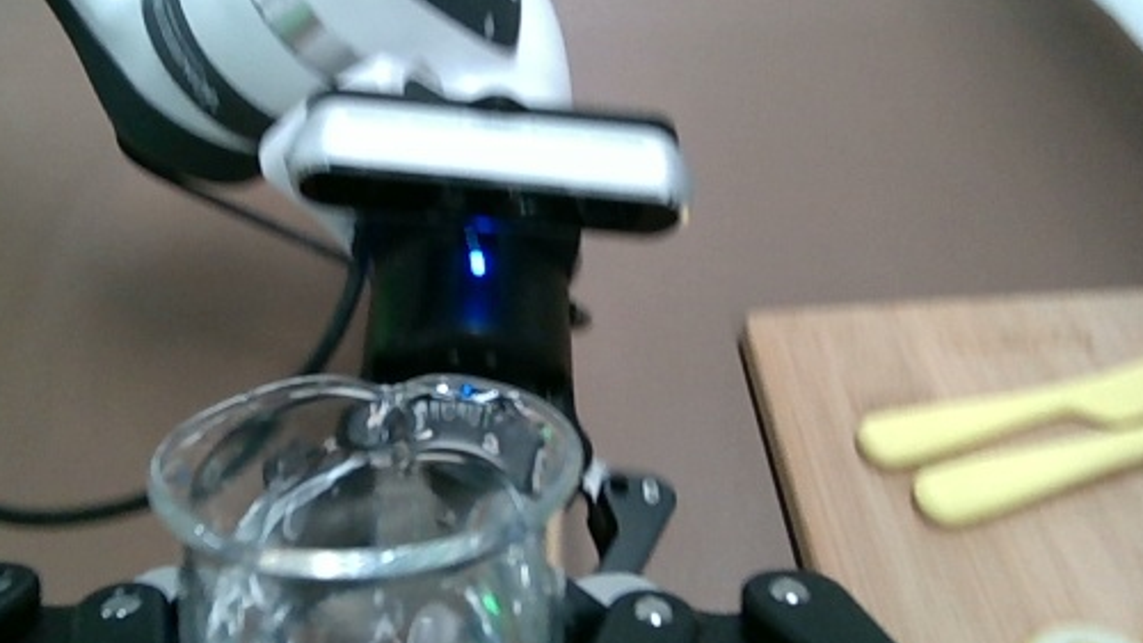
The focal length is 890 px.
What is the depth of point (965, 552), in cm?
33.3
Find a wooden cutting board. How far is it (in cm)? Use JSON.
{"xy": [1100, 554], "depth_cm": 32.9}
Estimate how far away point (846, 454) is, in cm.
36.7
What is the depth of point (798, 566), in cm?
35.1
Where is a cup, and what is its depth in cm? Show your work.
Position in the image: (369, 584)
Endpoints: (181, 562), (549, 562)
Size in the image = 549 - 181 = 368 px
True size ≈ 4.7 cm
Depth = focal length × true size / size in the image = 890 × 4.7 / 368 = 11.4 cm
